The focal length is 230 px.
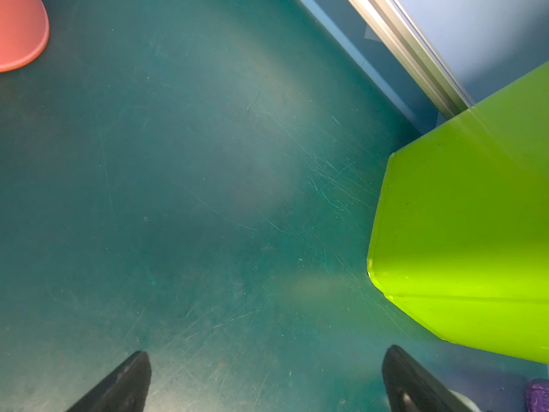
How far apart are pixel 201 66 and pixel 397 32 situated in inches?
9.99

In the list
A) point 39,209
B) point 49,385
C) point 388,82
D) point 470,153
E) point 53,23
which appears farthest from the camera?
point 388,82

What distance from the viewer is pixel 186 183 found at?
0.207 metres

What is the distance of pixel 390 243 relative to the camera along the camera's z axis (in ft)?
0.944

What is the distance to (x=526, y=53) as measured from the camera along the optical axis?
1.104ft

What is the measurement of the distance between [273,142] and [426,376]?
0.774 ft

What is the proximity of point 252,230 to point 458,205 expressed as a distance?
211 mm

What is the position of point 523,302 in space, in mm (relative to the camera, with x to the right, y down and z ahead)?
(207, 76, 196)

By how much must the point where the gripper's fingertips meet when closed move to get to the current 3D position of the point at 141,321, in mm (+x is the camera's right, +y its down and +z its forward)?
(-96, 24, 74)

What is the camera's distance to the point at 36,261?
0.470ft

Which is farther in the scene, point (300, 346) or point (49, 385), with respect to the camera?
point (300, 346)

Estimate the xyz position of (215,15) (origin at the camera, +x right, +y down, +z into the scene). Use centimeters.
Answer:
(-6.7, -19.7, 27.1)

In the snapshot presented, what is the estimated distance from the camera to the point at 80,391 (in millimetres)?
137

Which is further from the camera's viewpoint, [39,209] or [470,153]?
[470,153]

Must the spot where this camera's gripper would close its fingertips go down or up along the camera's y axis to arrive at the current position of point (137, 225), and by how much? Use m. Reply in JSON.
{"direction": "up", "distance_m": 0.043}

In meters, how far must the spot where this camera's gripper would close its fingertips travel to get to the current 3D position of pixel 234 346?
0.123

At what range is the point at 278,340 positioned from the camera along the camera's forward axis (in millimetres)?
215

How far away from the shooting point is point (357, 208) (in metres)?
0.318

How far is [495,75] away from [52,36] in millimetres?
527

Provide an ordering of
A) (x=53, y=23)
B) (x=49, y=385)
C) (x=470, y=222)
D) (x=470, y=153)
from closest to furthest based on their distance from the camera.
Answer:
(x=49, y=385) < (x=53, y=23) < (x=470, y=222) < (x=470, y=153)

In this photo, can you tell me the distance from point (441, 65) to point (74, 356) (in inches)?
19.43

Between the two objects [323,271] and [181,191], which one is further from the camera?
[323,271]

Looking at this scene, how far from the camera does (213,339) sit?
187 mm

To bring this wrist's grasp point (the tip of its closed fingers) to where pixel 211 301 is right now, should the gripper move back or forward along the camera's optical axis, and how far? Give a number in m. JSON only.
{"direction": "forward", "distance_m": 0.104}

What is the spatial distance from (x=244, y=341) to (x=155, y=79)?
0.781 feet

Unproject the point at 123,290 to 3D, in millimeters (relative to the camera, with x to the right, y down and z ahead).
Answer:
(-113, 59, 163)

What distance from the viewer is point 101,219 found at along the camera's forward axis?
167 mm
